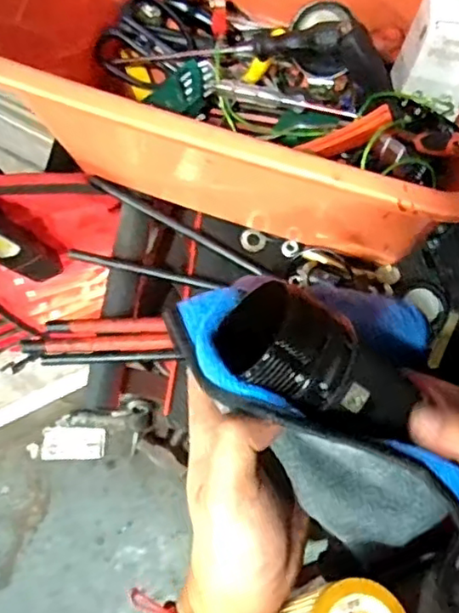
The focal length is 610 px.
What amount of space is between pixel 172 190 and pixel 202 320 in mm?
268

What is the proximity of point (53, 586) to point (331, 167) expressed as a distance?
4.071 feet

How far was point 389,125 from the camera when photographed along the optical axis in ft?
1.589

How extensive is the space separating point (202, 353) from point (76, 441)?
1.133 metres

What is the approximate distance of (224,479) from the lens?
0.958ft

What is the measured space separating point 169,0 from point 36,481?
1.080 metres

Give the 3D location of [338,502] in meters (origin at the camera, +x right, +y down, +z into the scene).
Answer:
(0.057, 0.102, 0.317)

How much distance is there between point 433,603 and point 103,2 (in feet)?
1.756

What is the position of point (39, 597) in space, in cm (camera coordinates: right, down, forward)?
(-38.5, 59.8, 132.0)

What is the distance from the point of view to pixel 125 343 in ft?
1.800

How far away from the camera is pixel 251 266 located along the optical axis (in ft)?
1.819

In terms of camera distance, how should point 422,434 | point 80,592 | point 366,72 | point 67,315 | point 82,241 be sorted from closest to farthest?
point 422,434
point 366,72
point 82,241
point 67,315
point 80,592

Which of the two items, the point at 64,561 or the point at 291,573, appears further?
the point at 64,561

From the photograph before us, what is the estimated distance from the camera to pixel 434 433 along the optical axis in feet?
0.997

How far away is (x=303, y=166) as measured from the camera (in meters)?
0.358

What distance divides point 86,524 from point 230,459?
3.814 ft

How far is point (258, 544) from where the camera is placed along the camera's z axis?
0.294 m

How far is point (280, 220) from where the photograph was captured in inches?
22.44

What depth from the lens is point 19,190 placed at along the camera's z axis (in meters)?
0.543

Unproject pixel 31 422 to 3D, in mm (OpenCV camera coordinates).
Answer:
(-413, 246, 1353)

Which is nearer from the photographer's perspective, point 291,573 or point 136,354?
point 291,573

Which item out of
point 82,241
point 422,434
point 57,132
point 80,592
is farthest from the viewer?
point 80,592
